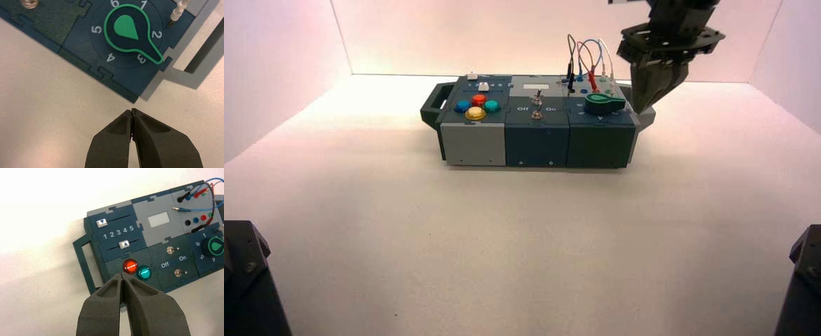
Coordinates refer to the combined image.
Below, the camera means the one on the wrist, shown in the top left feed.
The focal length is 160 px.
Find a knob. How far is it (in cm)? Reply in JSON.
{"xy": [127, 29], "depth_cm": 14.1}
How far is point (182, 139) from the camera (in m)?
0.080
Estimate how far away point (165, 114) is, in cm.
26.8
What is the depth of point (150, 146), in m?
0.082
